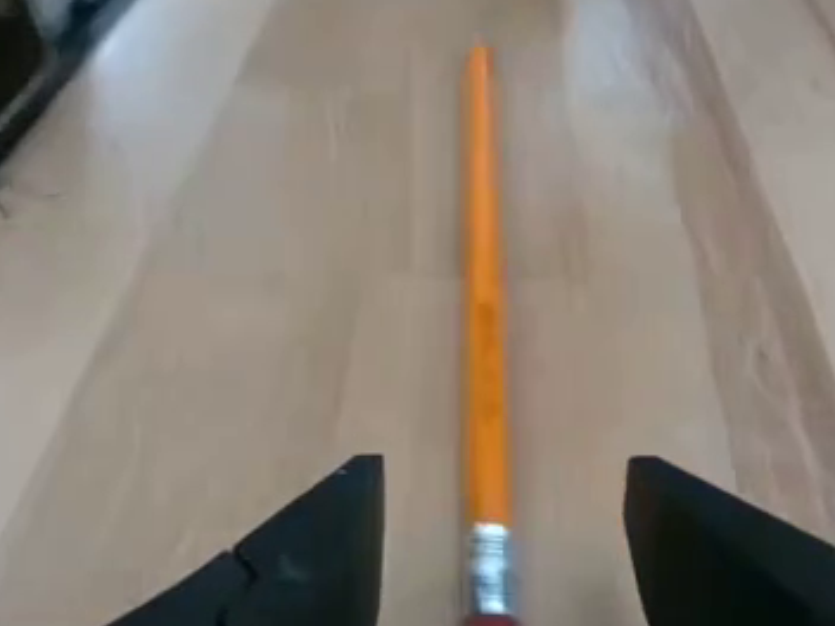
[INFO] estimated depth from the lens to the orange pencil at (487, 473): 126 mm
